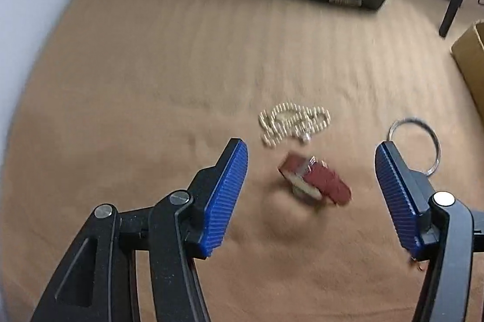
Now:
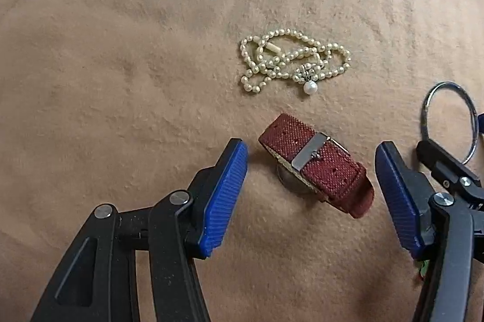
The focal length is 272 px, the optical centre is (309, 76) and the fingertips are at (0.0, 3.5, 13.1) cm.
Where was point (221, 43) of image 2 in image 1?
[247, 120]
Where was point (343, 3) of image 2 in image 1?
[321, 80]
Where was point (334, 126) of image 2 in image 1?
[325, 158]
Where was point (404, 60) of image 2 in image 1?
[369, 110]
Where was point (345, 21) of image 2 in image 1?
[323, 93]
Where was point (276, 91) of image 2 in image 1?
[286, 144]
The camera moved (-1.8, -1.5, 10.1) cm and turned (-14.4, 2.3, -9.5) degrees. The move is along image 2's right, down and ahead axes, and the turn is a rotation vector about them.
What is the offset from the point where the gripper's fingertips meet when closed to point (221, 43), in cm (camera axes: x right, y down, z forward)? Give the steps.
Match in image 1: (247, 120)
Lens distortion: too large to triangulate
Depth by eye: about 15.8 cm
Right of the camera: about -5.3 cm
Down from the camera: about -2.0 cm
Offset = (right, down, depth) - fingertips = (-5.3, -2.0, 15.8) - (0.0, 3.5, 13.1) = (-5.3, -5.5, 2.7) cm
Between the fingers? no
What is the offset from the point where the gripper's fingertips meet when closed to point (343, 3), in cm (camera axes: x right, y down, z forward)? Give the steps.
Match in image 1: (321, 80)
Lens distortion: small
Without the rotation = (321, 80) rotated by (14.4, -2.3, 9.5) degrees = (315, 12)
Shift in x = 315 - 343 = -28 px
Pixels from centre = 315 - 309 = 6 px
Depth = (focal length * move right - pixels from centre * move ahead) / shift = (272 * (-1.8) - 6 * 10.1) / (-28) = (-489.6 - 60.6) / (-28) = -550.2 / (-28) = 19.7 cm
Right of the camera: about 2.6 cm
Down from the camera: about -5.5 cm
Offset = (right, down, depth) - fingertips = (2.6, -5.5, 19.7) - (0.0, 3.5, 13.1) = (2.6, -9.0, 6.6) cm
Between the fingers? no
